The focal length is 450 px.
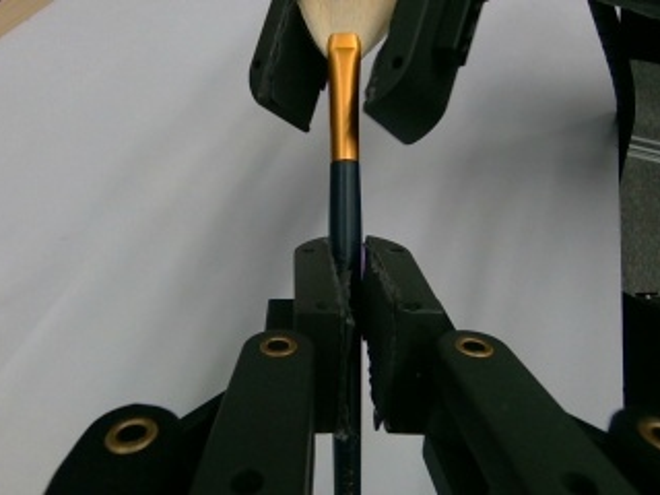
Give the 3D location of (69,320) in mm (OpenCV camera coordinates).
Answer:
(-136, 38, 226)

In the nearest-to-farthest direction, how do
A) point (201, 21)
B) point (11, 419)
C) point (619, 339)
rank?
point (11, 419), point (619, 339), point (201, 21)

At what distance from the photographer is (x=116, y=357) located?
21.5cm

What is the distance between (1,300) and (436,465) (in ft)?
0.822

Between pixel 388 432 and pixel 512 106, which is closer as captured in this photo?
pixel 388 432

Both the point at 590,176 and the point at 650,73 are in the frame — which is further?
the point at 650,73

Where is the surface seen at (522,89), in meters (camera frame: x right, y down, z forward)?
(0.144, -0.118, 0.340)

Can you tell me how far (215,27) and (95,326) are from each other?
0.290 m

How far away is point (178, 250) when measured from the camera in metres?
0.252

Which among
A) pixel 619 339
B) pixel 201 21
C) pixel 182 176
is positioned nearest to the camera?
pixel 619 339

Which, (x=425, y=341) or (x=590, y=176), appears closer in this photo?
(x=425, y=341)

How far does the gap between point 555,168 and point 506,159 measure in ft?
0.101

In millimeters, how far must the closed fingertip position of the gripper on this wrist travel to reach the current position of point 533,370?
146

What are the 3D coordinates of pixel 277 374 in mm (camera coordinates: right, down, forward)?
(-7, 18, 63)

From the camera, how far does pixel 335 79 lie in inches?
3.87

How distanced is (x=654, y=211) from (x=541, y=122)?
2.976ft

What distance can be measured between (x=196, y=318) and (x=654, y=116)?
138.6 cm

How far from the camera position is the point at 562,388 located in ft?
0.693

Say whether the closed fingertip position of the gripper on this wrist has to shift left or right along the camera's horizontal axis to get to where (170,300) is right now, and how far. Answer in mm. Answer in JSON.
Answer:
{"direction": "left", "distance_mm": 89}

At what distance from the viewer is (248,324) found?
0.226 m

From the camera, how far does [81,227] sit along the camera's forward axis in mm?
260

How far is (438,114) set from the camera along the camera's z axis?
111 mm

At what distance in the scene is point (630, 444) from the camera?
57 millimetres

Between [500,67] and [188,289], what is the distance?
11.44 inches

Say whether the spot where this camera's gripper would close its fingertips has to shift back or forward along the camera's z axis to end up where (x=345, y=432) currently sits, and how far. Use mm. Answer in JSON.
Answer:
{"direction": "back", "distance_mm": 25}

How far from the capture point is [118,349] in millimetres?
217

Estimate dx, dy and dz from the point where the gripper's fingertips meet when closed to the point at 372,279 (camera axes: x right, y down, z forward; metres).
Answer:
(0.004, -0.001, -0.023)
